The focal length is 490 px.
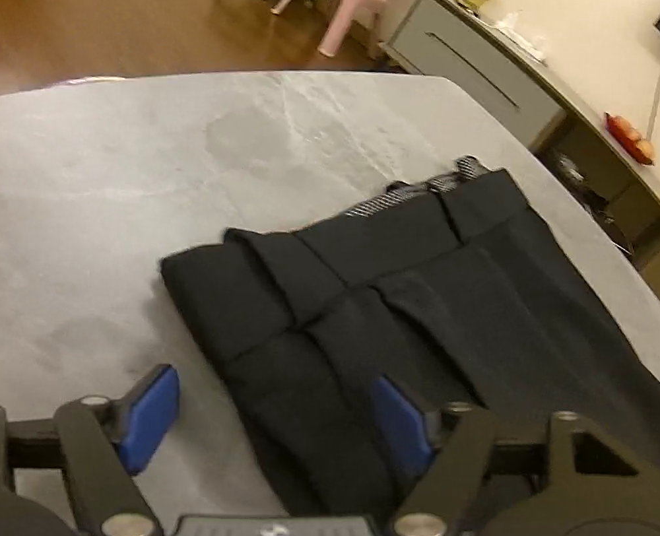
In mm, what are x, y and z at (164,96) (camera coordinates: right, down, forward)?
(-93, -99, 263)

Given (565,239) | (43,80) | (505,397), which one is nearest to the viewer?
(505,397)

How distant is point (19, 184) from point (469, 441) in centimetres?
18.9

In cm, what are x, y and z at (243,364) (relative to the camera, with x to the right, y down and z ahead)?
(-2.9, 3.2, 16.5)

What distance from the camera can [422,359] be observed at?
207mm

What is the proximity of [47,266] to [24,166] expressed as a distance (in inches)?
2.20

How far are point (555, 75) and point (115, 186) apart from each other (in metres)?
1.73

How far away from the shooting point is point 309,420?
15.8cm

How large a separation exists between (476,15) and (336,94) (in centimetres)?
146.6

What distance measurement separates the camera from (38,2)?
1220 mm

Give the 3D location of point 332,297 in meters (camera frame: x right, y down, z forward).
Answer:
(0.001, 0.011, 0.194)

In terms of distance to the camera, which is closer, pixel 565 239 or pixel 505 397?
pixel 505 397

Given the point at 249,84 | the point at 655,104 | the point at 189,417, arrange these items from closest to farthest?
1. the point at 189,417
2. the point at 249,84
3. the point at 655,104

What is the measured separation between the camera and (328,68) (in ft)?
5.55

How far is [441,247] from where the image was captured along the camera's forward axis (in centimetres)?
28.2

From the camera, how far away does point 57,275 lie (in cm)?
16.0

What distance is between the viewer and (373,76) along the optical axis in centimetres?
45.3

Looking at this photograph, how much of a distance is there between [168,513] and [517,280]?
25.6 cm

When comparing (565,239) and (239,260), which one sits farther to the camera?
(565,239)

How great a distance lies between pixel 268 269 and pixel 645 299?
0.48 meters

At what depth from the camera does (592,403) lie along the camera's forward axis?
25.3cm

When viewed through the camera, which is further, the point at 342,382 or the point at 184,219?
the point at 184,219

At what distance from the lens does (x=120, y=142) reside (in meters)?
0.22
